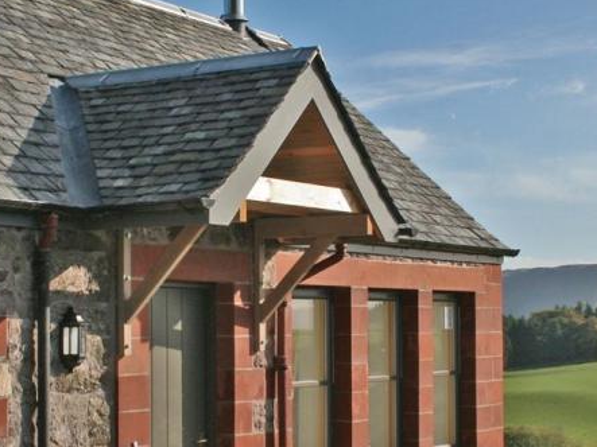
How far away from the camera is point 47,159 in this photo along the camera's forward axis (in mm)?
9868

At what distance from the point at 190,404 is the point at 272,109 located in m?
2.65

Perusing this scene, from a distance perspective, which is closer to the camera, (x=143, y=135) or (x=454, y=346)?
(x=143, y=135)

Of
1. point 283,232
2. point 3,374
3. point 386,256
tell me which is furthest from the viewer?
point 386,256

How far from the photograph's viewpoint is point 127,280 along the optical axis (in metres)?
9.78

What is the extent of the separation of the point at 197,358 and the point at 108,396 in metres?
1.31

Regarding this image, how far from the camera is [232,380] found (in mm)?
10919

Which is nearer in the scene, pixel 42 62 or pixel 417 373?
pixel 42 62

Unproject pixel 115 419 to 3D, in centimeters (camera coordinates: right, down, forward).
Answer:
(-131, 141, 979)

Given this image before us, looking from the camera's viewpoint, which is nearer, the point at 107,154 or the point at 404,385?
the point at 107,154

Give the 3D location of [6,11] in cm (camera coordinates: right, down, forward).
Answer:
(-255, -185, 1196)

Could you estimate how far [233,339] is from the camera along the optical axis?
10.9m

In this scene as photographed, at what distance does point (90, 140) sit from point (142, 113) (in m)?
0.46

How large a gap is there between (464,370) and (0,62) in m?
6.39

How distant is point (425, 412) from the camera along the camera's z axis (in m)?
13.8

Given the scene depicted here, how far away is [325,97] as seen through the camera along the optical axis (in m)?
10.1

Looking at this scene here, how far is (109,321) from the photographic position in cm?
976

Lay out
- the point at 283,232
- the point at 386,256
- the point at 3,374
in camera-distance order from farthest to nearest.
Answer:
the point at 386,256 → the point at 283,232 → the point at 3,374

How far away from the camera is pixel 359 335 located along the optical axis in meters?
12.8

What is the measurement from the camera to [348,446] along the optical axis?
1259 cm

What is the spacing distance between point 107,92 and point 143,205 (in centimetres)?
190

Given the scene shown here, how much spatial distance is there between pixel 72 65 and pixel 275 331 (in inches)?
112

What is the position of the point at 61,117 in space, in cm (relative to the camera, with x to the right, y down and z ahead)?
(-184, -82, 1064)
